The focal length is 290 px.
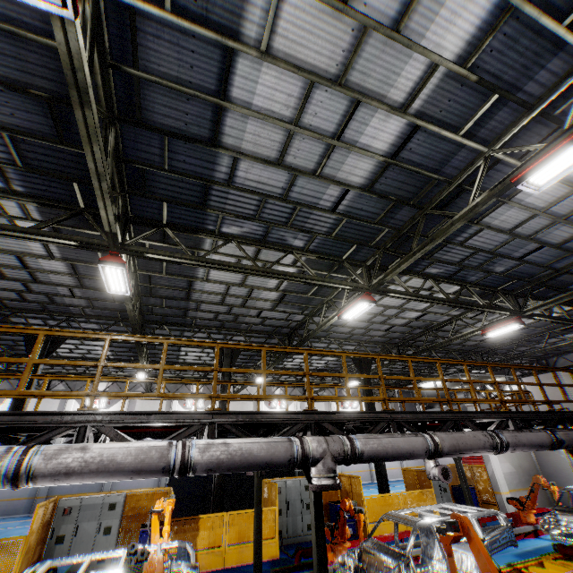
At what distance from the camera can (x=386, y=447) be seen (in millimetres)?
5582

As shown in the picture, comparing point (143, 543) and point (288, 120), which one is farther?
point (143, 543)

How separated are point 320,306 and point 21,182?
10.5 metres

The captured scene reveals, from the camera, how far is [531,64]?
495cm

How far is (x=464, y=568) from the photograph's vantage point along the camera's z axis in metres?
7.33

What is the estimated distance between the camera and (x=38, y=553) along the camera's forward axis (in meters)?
9.69

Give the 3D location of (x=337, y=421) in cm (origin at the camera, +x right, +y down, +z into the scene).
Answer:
(109, 284, 604)

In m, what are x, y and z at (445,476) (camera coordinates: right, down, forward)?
(5.82, 6.97, 10.50)

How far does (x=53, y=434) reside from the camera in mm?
4383

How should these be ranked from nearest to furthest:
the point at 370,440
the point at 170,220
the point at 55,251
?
the point at 370,440 < the point at 170,220 < the point at 55,251

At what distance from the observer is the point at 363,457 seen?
5379 millimetres

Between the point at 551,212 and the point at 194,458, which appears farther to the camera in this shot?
the point at 551,212

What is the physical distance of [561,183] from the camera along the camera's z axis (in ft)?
23.7

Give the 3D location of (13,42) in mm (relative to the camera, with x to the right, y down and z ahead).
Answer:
(-4211, -3769, 4426)

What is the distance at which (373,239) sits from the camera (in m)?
9.05

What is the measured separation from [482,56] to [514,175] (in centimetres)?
225

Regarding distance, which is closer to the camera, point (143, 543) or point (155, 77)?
point (155, 77)

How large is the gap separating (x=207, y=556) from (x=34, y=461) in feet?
30.7

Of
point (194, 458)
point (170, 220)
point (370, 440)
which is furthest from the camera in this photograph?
point (170, 220)

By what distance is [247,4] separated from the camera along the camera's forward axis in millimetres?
4141

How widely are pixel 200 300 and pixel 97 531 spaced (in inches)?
350

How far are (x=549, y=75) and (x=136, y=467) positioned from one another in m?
9.41

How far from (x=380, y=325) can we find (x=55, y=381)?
26.3 m
